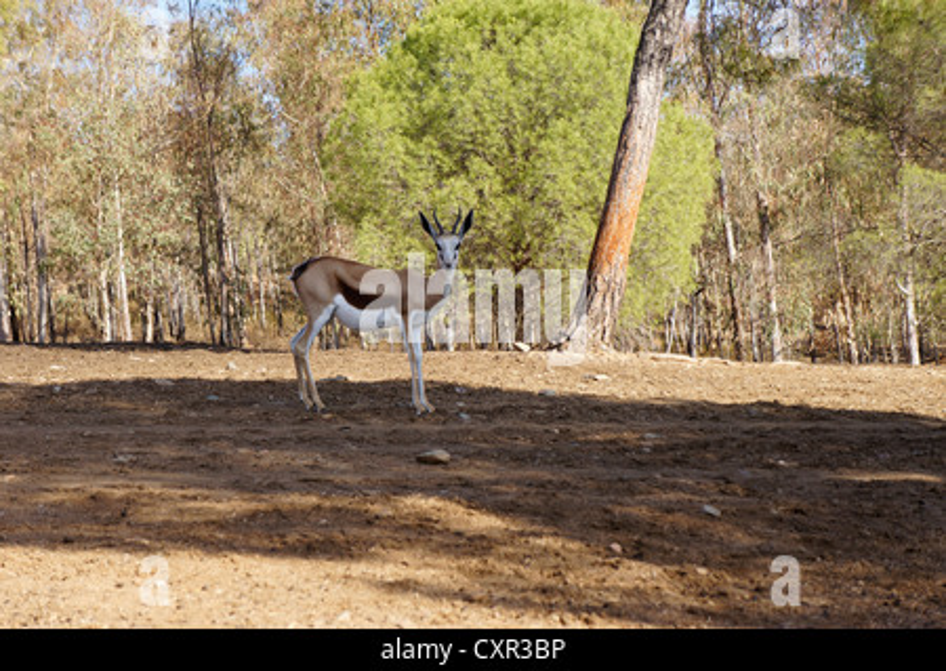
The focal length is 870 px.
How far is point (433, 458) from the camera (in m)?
7.668
